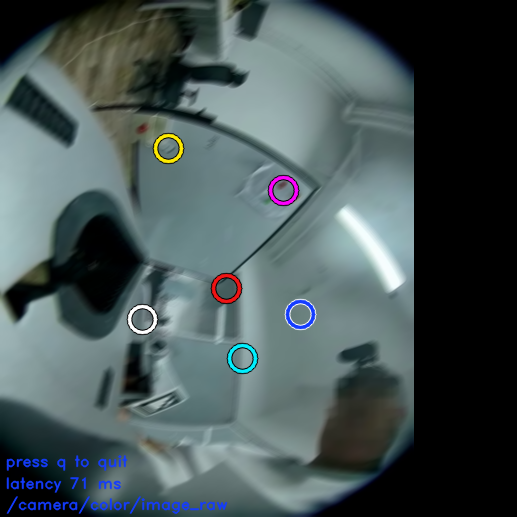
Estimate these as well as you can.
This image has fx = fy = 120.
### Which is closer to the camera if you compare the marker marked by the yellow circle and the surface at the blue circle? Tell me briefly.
The marker marked by the yellow circle.

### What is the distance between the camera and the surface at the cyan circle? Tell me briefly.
1.48 m from the camera.

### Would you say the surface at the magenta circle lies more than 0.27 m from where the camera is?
yes

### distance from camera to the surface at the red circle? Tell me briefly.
About 2.12 m.

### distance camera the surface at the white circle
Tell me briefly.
About 0.10 m from the camera.

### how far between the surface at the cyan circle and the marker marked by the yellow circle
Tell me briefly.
My estimate is 2.30 m.

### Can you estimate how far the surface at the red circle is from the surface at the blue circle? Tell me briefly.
Around 1.61 m.

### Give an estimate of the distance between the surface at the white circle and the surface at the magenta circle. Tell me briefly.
0.71 m

